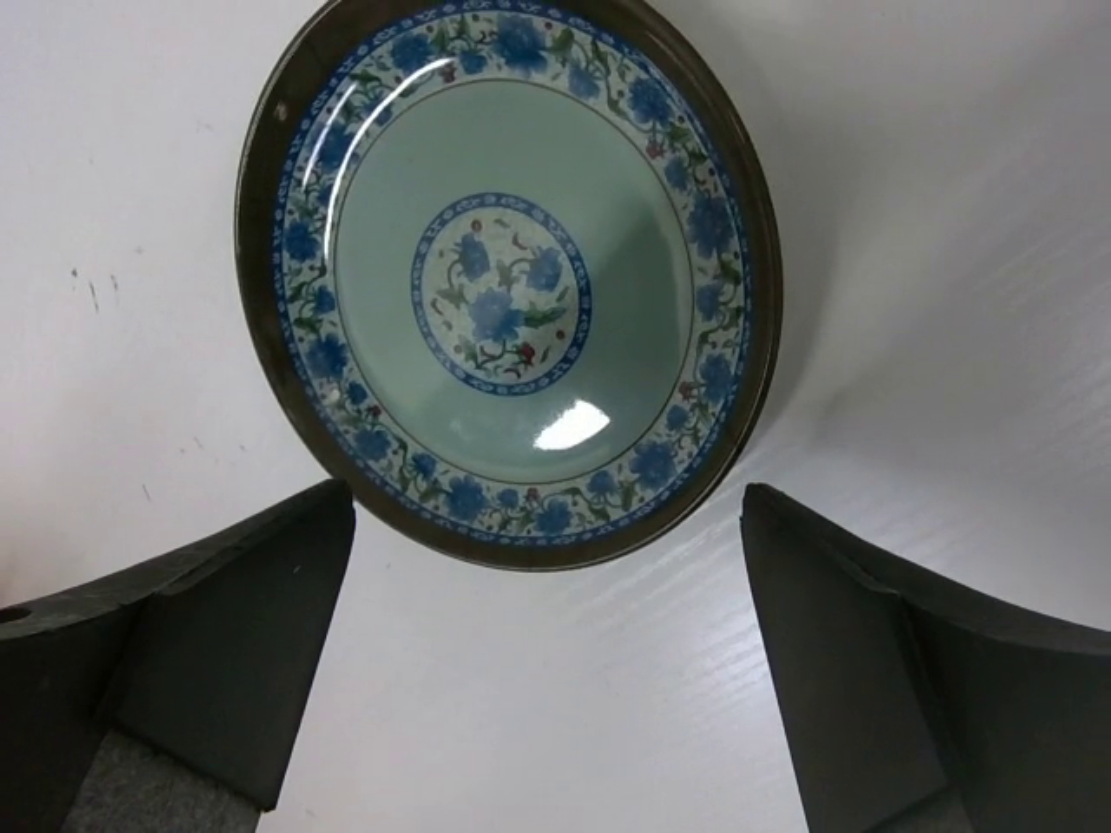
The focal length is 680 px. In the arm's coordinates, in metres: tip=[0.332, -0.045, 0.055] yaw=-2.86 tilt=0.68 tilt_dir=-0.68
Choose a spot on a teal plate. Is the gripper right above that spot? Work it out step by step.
Teal plate: at (507, 243)
Where the gripper would land: (601, 449)
Error right in the image ≈ -0.027 m
Error up in the image ≈ 0.051 m
Image right, in the arm's axes = (cos(yaw), sin(yaw)) = (cos(-2.86), sin(-2.86)) = (-0.961, -0.278)
Image up, in the arm's axes = (-sin(yaw), cos(yaw)) = (0.278, -0.961)
Move = error right · image right + error up · image up = -0.027 · (-0.961, -0.278) + 0.051 · (0.278, -0.961) = (0.040, -0.042) m
Goal = tip + move = (0.332, -0.045) + (0.040, -0.042) = (0.372, -0.087) m
Distance to move = √(0.040² + (-0.042)²) = 0.058 m
Lined up (within 0.02 m)? 0.058 ≥ 0.02, so no
